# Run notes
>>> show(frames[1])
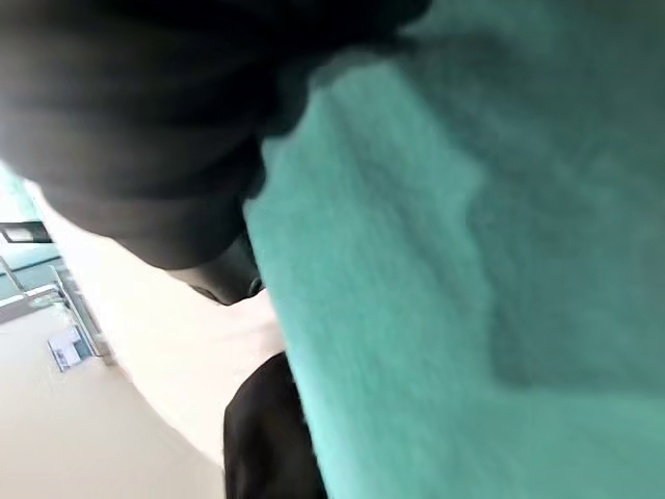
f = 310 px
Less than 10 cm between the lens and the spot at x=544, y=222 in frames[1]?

yep

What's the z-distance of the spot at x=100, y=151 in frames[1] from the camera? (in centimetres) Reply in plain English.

6.4 cm or so.

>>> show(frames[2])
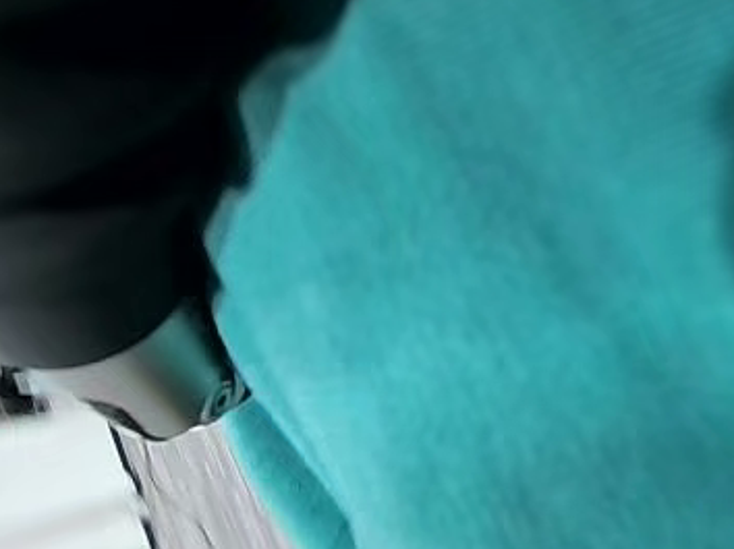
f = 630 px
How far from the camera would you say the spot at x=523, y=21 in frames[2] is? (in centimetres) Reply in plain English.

Around 7.8 cm.

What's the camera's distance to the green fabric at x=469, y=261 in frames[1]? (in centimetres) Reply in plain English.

Looks like 6.6 cm.

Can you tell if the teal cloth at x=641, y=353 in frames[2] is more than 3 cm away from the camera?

yep

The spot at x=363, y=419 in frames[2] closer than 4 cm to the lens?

nope

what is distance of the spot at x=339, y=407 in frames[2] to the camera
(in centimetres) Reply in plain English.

Around 7.2 cm.

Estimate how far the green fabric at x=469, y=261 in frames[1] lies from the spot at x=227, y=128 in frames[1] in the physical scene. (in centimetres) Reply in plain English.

About 6.0 cm apart.

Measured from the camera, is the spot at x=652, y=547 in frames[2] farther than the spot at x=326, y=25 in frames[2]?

nope

